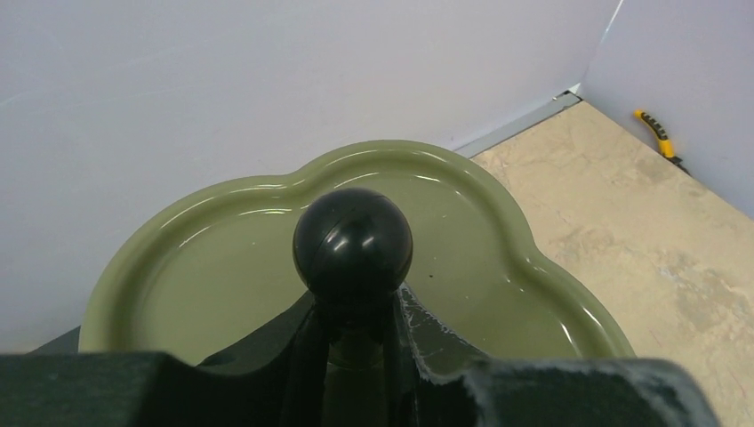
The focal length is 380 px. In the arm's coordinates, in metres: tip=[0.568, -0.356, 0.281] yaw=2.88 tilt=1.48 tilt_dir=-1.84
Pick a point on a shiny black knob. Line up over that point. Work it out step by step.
Shiny black knob: at (352, 235)
Where the gripper would land: (362, 281)
Gap right in the picture: about 0.000 m
Gap up in the picture: about -0.016 m, after correcting for the viewing angle (in raw pixels, the point is above the landing spot)
Picture right, in the arm's axes = (cos(yaw), sin(yaw)) = (cos(2.88), sin(2.88)) = (-0.966, 0.259)
Picture up, in the arm's axes = (-sin(yaw), cos(yaw)) = (-0.259, -0.966)
Move = gap right * picture right + gap up * picture up = 0.000 * (-0.966, 0.259) + (-0.016) * (-0.259, -0.966) = (0.004, 0.015) m
Goal = tip + move = (0.568, -0.356) + (0.004, 0.015) = (0.572, -0.341) m
Distance to move = sqrt(0.004^2 + 0.015^2) = 0.016 m
Already lined up (within 0.02 m)? 0.016 < 0.02, so yes
